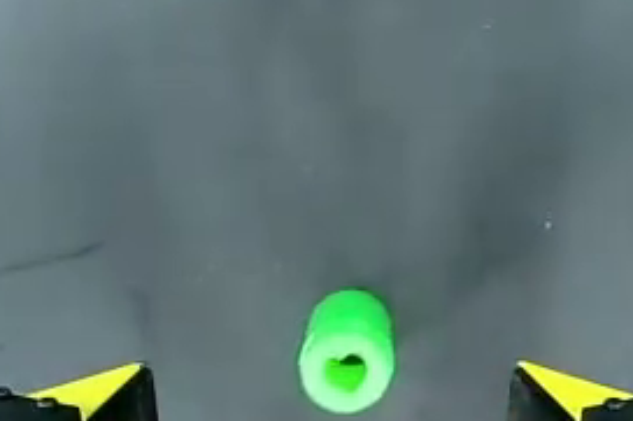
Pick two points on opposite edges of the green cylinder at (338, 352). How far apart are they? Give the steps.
Physical span ≈ 2.3 cm
Edge pixels: (299, 352), (394, 352)
Span in the image = 394 − 299 = 95 px
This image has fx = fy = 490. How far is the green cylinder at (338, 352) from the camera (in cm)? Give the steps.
Depth = focal length × physical span ÷ span in the image = 490 × 2.3 ÷ 95 = 11.9 cm
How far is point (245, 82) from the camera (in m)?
0.168
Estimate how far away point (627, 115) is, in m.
0.162
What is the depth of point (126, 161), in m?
0.169
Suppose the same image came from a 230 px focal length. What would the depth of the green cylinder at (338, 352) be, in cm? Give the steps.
Depth = focal length × physical span ÷ span in the image = 230 × 2.3 ÷ 95 = 5.6 cm
